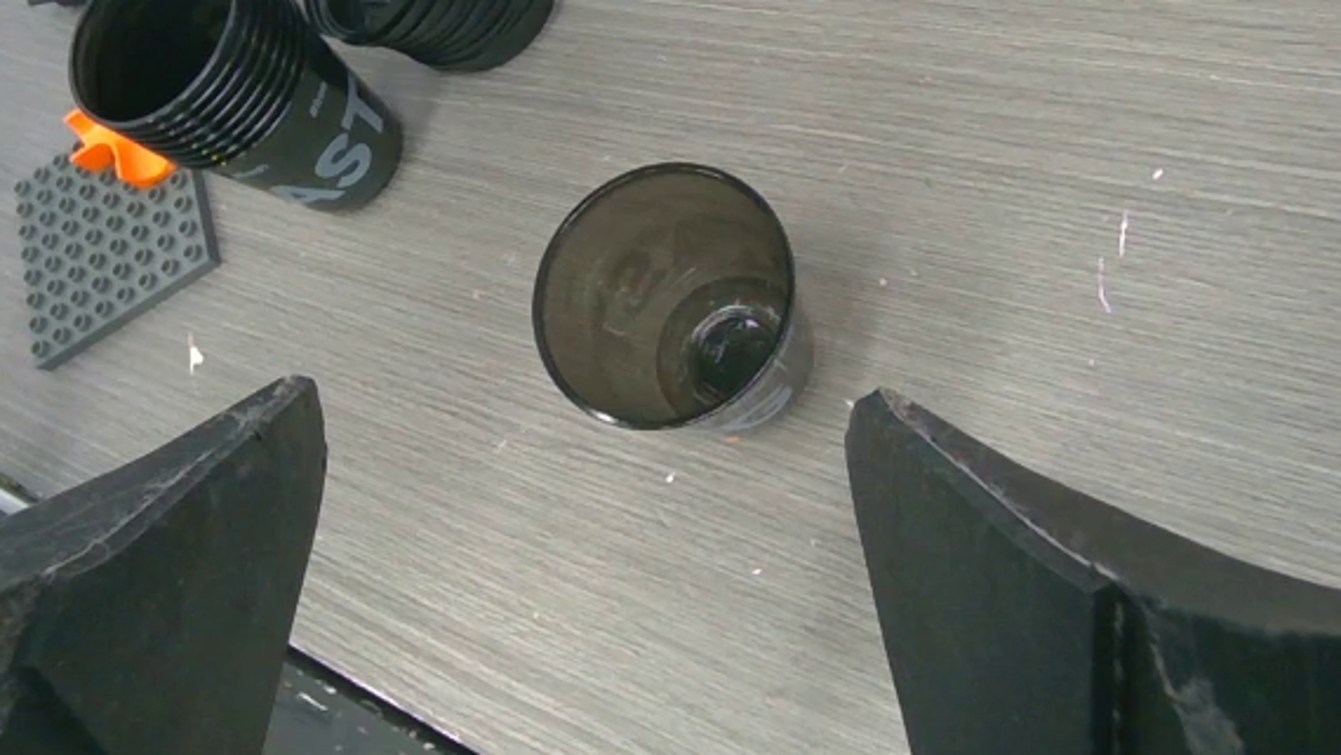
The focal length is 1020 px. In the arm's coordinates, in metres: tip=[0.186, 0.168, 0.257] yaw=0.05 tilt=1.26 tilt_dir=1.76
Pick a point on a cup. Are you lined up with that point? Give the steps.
Cup: pixel (669, 316)
Where the gripper would land if lowered vertically: (875, 561)
Error right in the picture ≈ -0.065 m
Error up in the picture ≈ 0.091 m
Picture right, in the arm's axes = (cos(yaw), sin(yaw)) = (cos(0.05), sin(0.05)) = (0.999, 0.050)
Picture up, in the arm's axes = (-sin(yaw), cos(yaw)) = (-0.050, 0.999)
Move = error right × picture right + error up × picture up = -0.065 × (0.999, 0.050) + 0.091 × (-0.050, 0.999) = (-0.069, 0.088) m
Target = tip + move = (0.186, 0.168) + (-0.069, 0.088) = (0.117, 0.256) m
Length of the move = √((-0.069)² + 0.088²) = 0.112 m
Lined up (within 0.02 m)? 0.112 ≥ 0.02, so no
